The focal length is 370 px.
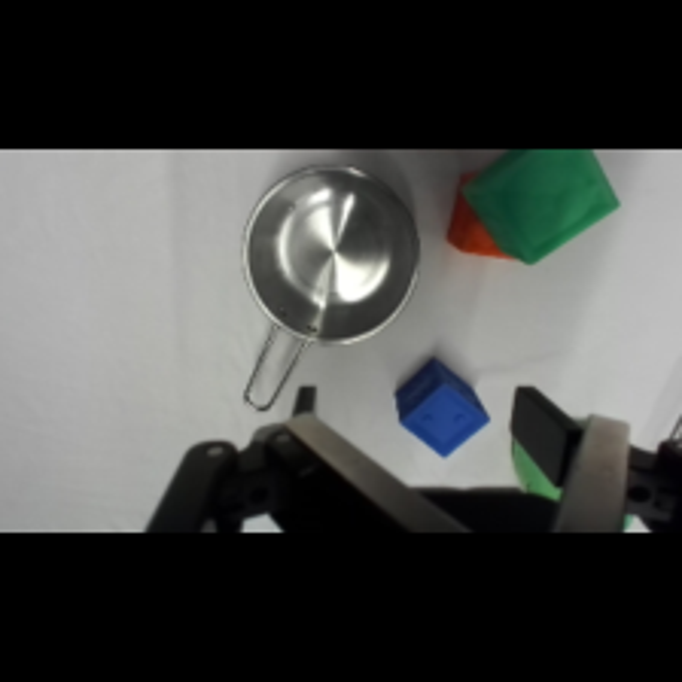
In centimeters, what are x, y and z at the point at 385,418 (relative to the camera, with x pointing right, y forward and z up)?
(4.4, 37.8, -7.5)

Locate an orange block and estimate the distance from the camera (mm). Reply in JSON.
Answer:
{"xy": [470, 232], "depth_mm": 269}

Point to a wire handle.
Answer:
(272, 376)

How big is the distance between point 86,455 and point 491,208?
1.535ft

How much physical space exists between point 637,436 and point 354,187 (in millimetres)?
373

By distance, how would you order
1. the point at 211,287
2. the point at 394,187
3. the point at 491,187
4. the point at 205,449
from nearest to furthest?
the point at 205,449 < the point at 491,187 < the point at 394,187 < the point at 211,287

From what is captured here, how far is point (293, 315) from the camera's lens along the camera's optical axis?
1.018ft

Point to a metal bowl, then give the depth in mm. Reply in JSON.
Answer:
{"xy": [333, 251], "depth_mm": 314}

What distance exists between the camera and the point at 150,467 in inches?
16.28

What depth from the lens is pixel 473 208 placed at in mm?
258

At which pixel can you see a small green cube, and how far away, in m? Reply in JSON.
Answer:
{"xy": [540, 202], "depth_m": 0.214}

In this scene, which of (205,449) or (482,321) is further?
(482,321)

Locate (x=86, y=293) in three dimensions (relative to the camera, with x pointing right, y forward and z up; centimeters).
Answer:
(-23.7, 34.1, 4.8)

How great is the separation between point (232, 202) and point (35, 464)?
379 millimetres

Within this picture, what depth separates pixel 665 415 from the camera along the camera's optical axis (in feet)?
1.193

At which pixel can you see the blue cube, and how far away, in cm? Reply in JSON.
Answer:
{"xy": [442, 406], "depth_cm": 31.3}

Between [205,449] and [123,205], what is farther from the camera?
[123,205]

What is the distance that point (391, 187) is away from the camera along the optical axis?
29.8 centimetres

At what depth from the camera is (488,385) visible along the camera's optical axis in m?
0.359

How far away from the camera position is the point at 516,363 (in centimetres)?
35.0

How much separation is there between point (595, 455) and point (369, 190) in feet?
0.824

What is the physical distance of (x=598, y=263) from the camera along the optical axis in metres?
0.313
